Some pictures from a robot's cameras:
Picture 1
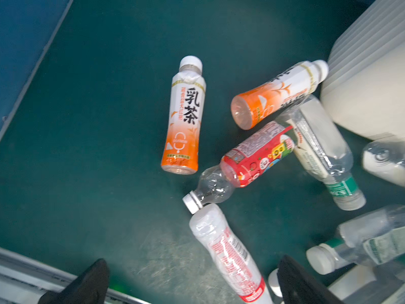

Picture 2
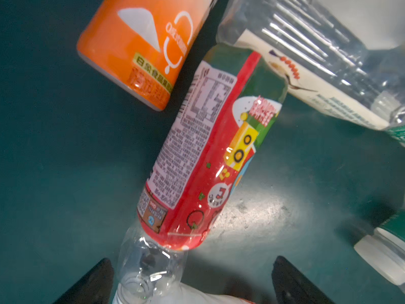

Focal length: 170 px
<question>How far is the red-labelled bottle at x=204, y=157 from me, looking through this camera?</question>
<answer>100 millimetres</answer>
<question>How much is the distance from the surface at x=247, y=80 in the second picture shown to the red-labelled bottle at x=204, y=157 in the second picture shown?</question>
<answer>45 millimetres</answer>
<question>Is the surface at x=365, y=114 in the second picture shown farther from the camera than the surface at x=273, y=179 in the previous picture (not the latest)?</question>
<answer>no</answer>
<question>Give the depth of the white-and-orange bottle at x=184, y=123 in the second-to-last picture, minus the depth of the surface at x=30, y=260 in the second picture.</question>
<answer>112 millimetres</answer>
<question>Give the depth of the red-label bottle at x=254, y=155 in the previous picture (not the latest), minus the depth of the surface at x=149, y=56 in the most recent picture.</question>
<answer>176 millimetres</answer>
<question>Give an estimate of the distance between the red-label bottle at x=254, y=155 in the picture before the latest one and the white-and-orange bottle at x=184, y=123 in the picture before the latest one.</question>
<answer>119 millimetres</answer>
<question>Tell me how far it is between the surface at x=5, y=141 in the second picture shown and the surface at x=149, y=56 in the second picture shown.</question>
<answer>156 millimetres</answer>
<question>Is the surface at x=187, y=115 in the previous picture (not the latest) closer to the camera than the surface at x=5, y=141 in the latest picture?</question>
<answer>no</answer>
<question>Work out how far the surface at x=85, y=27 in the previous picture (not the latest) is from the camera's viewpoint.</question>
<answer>318 millimetres</answer>
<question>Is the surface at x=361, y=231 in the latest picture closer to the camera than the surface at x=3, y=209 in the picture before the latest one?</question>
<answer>yes</answer>
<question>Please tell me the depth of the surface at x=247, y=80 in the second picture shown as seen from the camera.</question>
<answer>95 millimetres</answer>
